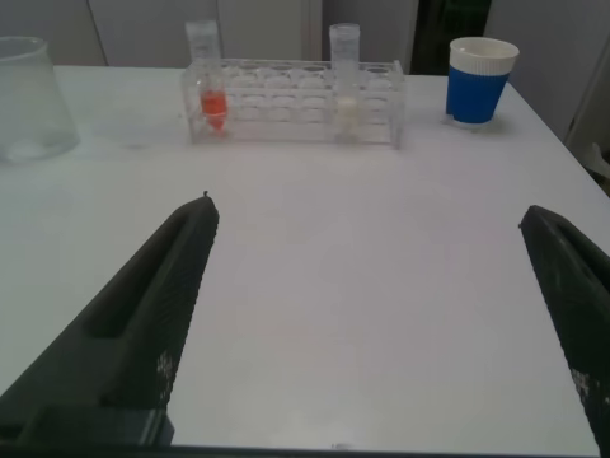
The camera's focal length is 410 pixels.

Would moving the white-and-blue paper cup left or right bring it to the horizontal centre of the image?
Left.
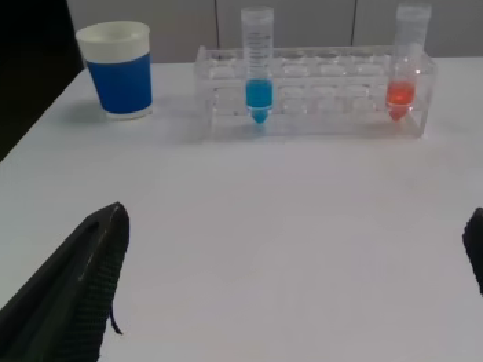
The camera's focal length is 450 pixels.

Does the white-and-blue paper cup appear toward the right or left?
Left.
